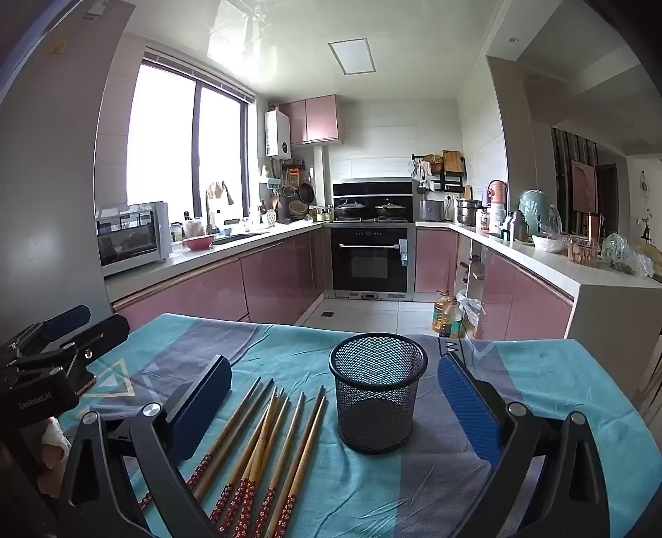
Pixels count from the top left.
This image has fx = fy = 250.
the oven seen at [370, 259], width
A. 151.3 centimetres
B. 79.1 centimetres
B

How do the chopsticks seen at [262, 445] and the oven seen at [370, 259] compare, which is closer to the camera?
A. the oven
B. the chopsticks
B

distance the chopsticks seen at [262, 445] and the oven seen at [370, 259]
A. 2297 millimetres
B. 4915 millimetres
A

